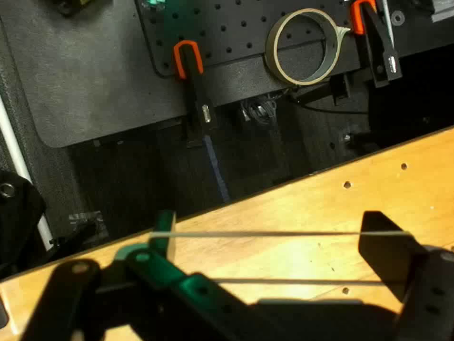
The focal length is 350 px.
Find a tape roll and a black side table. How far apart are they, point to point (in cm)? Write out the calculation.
Tape roll: at (273, 47), depth ≈ 40.5 cm
Black side table: at (87, 86), depth ≈ 40.2 cm
Difference in the image plane ≈ 21.9 cm
Depth difference = 40.5 - 40.2 = 0.3 cm
Straight-line distance = √(difference in the image plane² + depth difference²) = √(21.9² + 0.3²) = 21.9 cm
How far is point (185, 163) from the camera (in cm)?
119.9
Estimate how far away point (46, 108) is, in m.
0.396
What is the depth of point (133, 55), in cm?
40.7
